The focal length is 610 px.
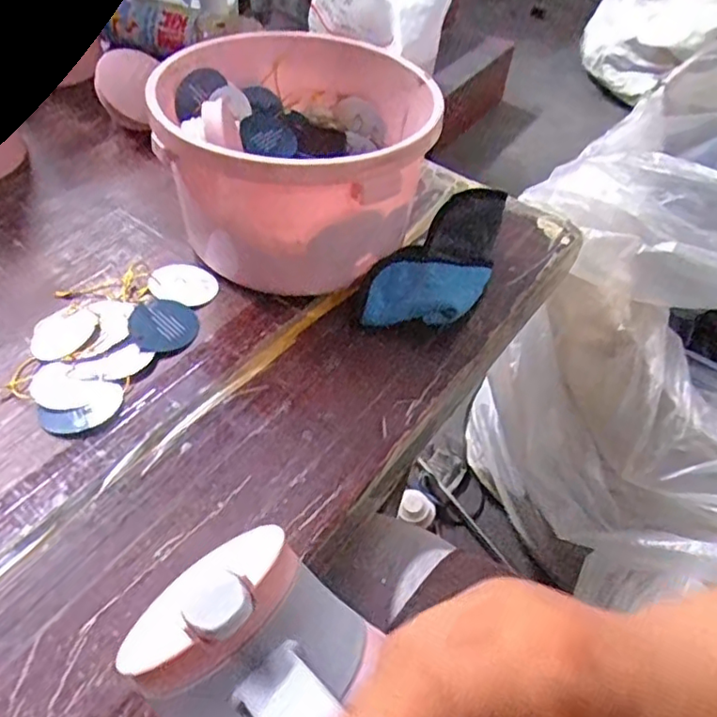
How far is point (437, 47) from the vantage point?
1.782m

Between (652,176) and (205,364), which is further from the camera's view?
(652,176)

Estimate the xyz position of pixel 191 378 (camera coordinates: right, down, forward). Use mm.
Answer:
(-121, 14, 443)

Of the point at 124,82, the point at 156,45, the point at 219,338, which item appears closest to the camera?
the point at 219,338

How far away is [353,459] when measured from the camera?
0.408 metres

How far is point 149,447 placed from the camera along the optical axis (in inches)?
15.78

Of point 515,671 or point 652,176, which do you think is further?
point 652,176

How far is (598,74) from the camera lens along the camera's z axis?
7.805 ft

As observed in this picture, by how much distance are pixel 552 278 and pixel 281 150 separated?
266 millimetres

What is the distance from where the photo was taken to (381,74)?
1.729 ft

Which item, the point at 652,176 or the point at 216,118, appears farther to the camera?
the point at 652,176

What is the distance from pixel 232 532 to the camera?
0.365 meters

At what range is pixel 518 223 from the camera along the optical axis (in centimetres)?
60.0

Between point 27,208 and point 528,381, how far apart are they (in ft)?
1.804

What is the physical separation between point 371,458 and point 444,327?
0.438 feet

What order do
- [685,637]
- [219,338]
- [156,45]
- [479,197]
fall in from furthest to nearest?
[156,45] → [479,197] → [219,338] → [685,637]

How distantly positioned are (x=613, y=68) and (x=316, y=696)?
259.9 centimetres

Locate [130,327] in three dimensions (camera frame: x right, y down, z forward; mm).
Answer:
(-172, -23, 461)

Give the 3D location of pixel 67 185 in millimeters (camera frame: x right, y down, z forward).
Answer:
(-282, -167, 591)

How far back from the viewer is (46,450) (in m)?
0.394

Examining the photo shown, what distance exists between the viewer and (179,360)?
0.453 m

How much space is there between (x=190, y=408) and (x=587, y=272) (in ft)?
1.504

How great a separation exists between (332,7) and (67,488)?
164.9cm
